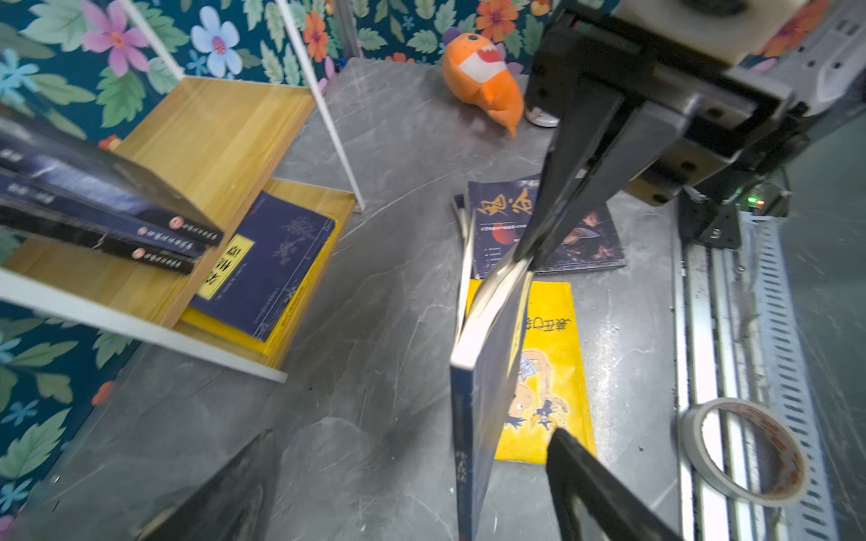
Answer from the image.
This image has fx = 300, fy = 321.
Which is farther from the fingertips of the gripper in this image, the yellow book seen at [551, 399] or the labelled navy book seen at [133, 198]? yellow book
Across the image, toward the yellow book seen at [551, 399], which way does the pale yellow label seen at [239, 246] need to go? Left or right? right
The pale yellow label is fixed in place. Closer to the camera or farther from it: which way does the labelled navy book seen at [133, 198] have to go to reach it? farther
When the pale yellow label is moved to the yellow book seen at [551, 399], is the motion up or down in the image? down
